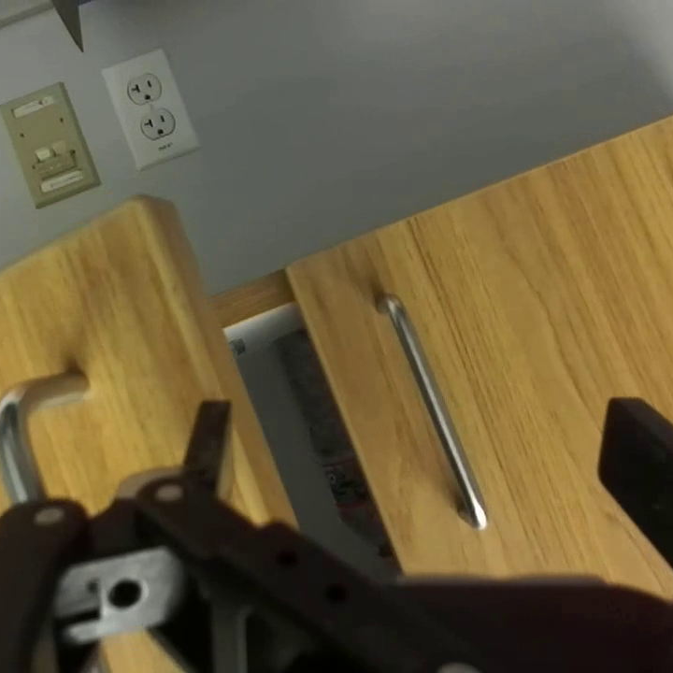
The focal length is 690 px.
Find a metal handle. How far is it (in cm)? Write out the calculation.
Pixel: (392, 307)
Edges: (388, 294), (481, 529)
Apparent span = sqrt((481 - 388)**2 + (529 - 294)**2) = 253 px
Real span ~ 10.9 cm
Distance = focal length * real span / apparent span = 690 * 10.9 / 253 = 29.7 cm
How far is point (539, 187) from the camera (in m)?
0.330
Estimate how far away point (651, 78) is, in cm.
69.5
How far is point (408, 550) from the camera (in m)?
0.322
